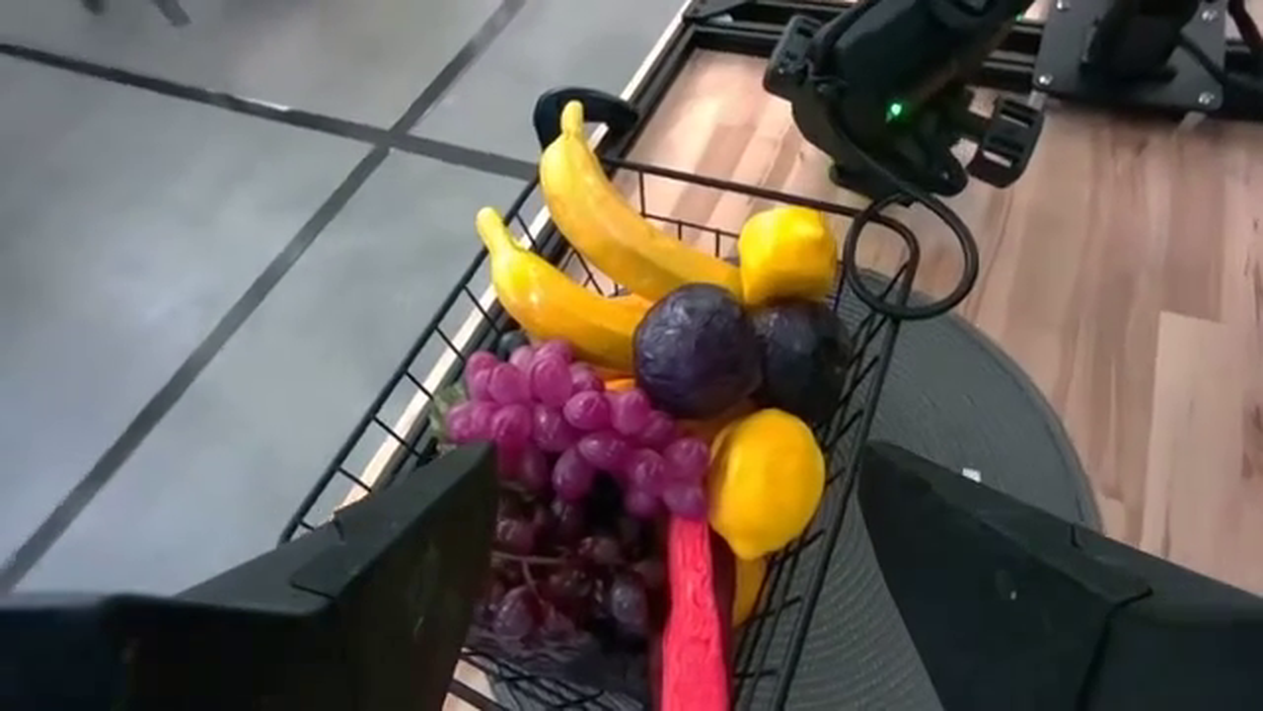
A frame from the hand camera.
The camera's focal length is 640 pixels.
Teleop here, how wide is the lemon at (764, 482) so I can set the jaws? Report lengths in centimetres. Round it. 5 cm.
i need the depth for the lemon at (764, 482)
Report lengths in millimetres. 268 mm.
